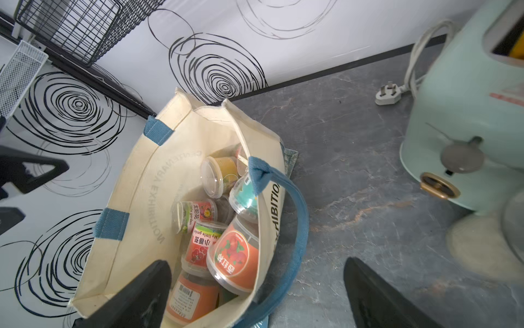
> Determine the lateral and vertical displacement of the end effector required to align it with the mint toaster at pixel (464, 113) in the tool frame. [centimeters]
Go 16.5 cm to the right and 5.5 cm up.
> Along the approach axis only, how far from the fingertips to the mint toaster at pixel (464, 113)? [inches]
The mint toaster at pixel (464, 113): 3.4 in.
